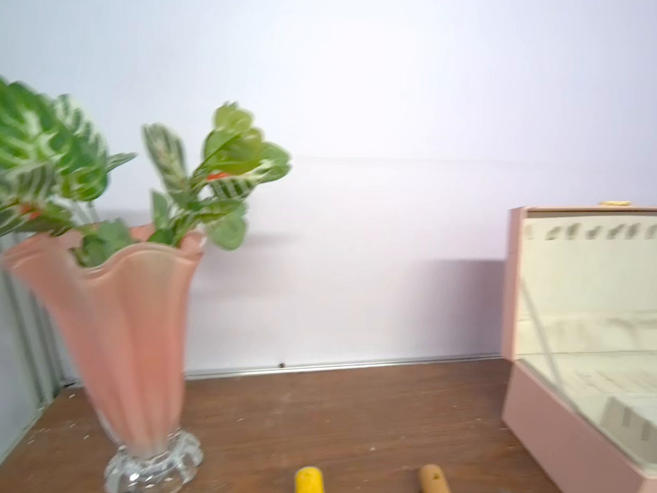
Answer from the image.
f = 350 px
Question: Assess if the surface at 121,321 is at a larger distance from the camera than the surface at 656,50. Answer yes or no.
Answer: no

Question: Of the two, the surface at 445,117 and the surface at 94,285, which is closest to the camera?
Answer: the surface at 94,285

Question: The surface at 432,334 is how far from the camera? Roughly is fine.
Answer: ~0.61 m

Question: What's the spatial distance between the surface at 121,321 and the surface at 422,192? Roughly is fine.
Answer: ~0.44 m

